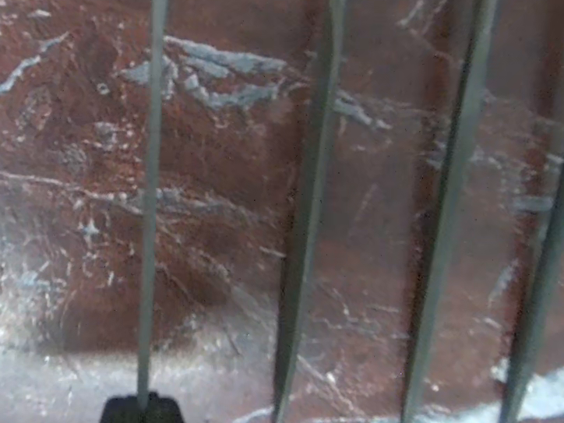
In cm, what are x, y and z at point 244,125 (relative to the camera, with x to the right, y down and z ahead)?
(-0.9, -1.8, 12.0)

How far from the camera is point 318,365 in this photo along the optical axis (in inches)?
5.53

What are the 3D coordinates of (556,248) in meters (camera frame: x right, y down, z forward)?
(0.058, 0.006, 0.142)

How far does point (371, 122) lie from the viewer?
12.8 cm

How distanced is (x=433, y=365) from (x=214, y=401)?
53 millimetres

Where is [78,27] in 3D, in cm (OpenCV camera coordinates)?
(-4.4, -3.7, 10.4)

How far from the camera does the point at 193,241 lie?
0.124m

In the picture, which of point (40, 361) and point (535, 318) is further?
point (535, 318)

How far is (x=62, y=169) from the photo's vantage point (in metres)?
0.112

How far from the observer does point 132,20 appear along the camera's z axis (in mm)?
107

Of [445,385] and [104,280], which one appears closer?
[104,280]

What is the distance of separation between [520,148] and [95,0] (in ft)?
0.334

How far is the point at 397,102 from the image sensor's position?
12.8 centimetres

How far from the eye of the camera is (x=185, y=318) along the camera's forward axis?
0.422ft

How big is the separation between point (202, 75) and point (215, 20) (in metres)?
0.012

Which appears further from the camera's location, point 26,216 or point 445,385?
point 445,385

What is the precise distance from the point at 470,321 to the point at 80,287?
93 mm

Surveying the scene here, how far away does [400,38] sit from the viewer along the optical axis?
0.124 meters

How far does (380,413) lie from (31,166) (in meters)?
0.102

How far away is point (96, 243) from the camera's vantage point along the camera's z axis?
11.8 cm

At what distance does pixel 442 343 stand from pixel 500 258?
0.023 meters
